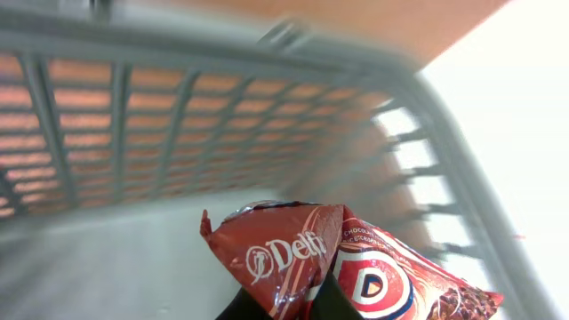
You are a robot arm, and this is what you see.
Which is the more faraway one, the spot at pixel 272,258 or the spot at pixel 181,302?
spot at pixel 181,302
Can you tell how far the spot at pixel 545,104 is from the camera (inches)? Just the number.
16.8
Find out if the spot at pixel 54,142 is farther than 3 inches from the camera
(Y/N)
Y
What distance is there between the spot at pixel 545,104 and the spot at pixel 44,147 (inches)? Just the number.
23.4
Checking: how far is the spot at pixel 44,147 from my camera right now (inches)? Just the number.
6.9
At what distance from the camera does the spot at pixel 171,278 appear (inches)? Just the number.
12.0
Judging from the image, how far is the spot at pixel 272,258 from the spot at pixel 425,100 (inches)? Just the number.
8.9
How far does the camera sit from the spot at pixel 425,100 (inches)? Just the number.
9.6
